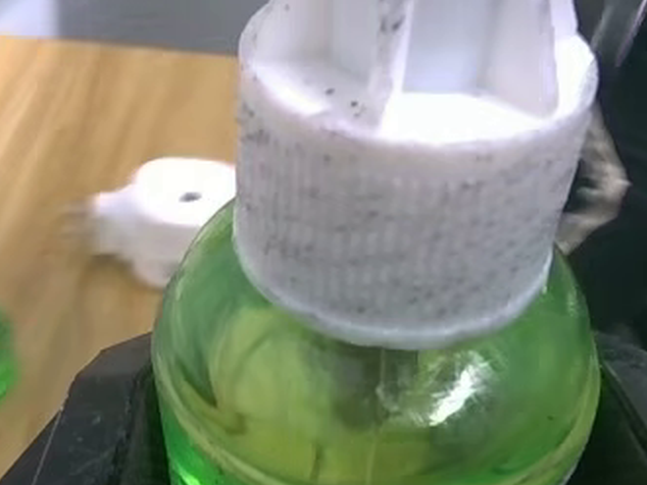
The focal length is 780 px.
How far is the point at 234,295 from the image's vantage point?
64mm

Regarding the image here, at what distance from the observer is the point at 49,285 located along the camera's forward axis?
1.165 ft

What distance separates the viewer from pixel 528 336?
6.4 centimetres

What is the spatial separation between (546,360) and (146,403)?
36 mm

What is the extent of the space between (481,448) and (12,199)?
1.272 feet

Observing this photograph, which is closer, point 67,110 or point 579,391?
point 579,391

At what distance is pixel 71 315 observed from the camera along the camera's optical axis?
34.1 centimetres

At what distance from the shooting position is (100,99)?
50.1 centimetres

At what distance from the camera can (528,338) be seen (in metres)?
0.064

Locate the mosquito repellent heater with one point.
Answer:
(155, 215)

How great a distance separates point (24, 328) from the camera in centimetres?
33.1

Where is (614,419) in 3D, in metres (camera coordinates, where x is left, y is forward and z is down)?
(-0.026, 0.071, 0.016)

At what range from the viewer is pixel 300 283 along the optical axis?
0.188 ft

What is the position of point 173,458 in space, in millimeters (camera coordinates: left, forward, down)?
(14, 72, 20)

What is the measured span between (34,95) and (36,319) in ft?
0.688

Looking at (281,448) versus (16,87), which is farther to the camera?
(16,87)

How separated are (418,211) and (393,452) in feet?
0.066

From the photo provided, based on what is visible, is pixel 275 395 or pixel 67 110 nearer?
pixel 275 395
